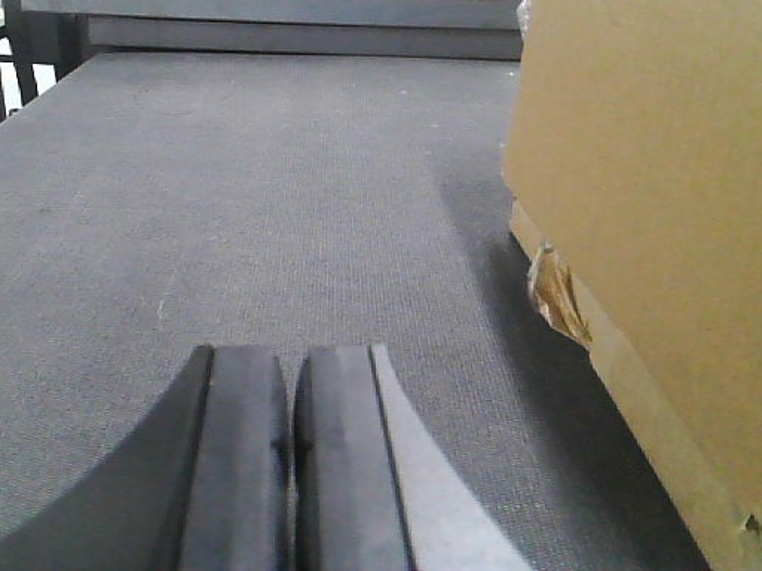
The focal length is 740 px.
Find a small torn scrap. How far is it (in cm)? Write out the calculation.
Position in the image: (551, 295)
Endpoints: (538, 250), (565, 335)
Apparent size = sqrt((565 - 538)**2 + (335 - 250)**2) = 89 px
Physical size ~ 4.6 cm
Depth = focal length * physical size / apparent size = 740 * 4.6 / 89 = 38.2 cm
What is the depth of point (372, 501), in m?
0.07
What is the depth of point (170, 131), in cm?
68.1
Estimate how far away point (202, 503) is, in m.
0.07
